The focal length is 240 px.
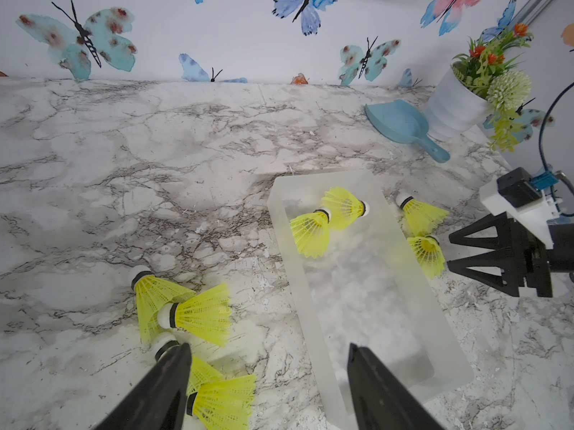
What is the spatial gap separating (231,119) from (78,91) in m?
0.252

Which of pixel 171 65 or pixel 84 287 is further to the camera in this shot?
pixel 171 65

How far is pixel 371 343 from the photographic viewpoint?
33.3 centimetres

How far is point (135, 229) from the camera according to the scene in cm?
30.5

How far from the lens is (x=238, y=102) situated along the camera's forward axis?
0.474 m

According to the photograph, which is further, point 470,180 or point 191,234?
point 470,180

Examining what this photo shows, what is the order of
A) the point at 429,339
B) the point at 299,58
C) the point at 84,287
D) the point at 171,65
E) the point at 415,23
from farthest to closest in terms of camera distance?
the point at 415,23 → the point at 299,58 → the point at 171,65 → the point at 429,339 → the point at 84,287

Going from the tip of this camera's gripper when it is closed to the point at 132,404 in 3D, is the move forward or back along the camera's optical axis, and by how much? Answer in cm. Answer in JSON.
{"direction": "back", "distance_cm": 3.3}

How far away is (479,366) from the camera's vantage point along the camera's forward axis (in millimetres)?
366

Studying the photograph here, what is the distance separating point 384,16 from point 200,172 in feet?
1.565

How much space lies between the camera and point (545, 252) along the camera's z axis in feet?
1.018

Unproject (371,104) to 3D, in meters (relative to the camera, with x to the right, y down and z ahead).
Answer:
(0.198, -0.247, 0.601)

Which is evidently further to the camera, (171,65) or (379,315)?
(171,65)

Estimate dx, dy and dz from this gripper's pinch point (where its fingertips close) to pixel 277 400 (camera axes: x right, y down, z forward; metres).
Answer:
(-0.004, 0.145, 0.175)

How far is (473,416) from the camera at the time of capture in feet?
1.082

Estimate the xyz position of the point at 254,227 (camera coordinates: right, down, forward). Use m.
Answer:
(-0.050, 0.018, 0.360)

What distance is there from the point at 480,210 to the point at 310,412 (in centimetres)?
49.9

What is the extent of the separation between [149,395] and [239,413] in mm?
208

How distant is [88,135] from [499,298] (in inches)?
27.92

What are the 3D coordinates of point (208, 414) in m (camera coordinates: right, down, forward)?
(-0.076, 0.179, 0.223)

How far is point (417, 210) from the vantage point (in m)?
0.439

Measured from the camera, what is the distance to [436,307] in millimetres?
331

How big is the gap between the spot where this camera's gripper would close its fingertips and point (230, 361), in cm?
21.6

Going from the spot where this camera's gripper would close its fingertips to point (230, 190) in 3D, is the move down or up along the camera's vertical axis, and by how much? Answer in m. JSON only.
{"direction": "up", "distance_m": 0.087}

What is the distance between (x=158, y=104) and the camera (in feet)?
1.353

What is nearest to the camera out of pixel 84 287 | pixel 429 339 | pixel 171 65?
pixel 84 287

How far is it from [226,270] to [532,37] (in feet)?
2.236
